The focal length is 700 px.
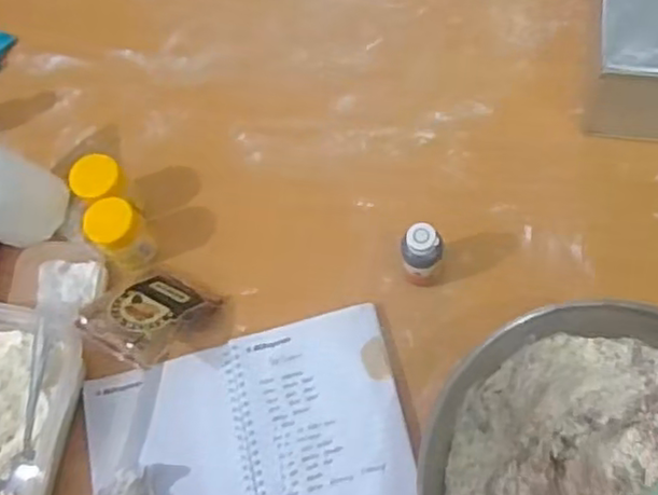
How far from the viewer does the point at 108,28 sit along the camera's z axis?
813 mm

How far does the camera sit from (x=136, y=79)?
0.777 m

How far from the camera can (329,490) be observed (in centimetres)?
58.1

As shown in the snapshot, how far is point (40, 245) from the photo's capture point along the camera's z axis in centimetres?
69.1

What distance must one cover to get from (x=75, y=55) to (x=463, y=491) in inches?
24.06

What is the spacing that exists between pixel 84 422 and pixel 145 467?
2.87 inches

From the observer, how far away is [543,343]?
547mm

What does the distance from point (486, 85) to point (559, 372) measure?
12.20 inches

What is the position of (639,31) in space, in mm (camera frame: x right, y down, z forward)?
(264, -182, 561)

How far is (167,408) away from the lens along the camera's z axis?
63.3cm

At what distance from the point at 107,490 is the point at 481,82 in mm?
513

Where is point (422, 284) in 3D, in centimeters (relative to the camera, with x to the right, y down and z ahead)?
(9.1, 3.4, 63.7)

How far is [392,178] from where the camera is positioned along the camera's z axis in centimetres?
68.2

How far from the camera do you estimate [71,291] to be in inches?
26.69

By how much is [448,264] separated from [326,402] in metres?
0.167

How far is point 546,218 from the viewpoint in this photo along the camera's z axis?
0.644 m

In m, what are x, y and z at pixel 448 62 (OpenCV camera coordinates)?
(0.131, -0.194, 0.725)
